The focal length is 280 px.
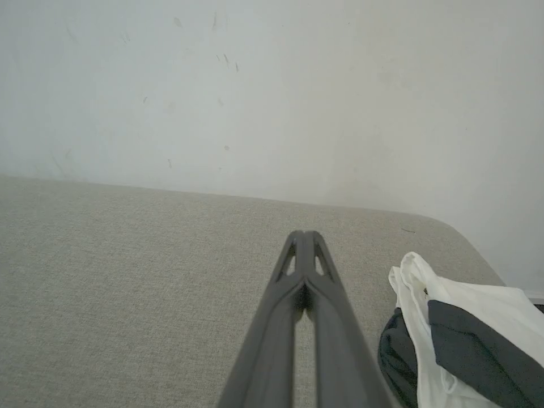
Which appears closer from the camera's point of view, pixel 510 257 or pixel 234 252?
pixel 234 252

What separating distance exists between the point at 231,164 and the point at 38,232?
33.3 cm

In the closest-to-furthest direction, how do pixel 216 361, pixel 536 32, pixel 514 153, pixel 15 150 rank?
1. pixel 216 361
2. pixel 536 32
3. pixel 514 153
4. pixel 15 150

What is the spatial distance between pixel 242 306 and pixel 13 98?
662mm

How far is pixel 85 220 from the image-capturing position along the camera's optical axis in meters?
0.374

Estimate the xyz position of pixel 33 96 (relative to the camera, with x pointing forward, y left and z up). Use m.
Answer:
(0.582, 0.467, 0.212)

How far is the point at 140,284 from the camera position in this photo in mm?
278

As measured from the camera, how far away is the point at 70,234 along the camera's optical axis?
344 millimetres

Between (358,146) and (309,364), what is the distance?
429 mm

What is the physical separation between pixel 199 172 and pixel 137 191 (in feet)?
0.579

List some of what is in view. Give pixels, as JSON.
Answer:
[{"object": "garment", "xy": [483, 317]}]

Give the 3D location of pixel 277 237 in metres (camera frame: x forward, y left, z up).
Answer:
(0.359, -0.007, -0.042)

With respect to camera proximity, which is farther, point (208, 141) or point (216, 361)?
point (208, 141)

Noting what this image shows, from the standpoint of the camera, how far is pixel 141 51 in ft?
1.668

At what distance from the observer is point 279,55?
1.565ft

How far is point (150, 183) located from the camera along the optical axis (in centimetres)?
64.7

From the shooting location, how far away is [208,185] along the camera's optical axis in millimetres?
631

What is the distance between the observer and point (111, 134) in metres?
0.601
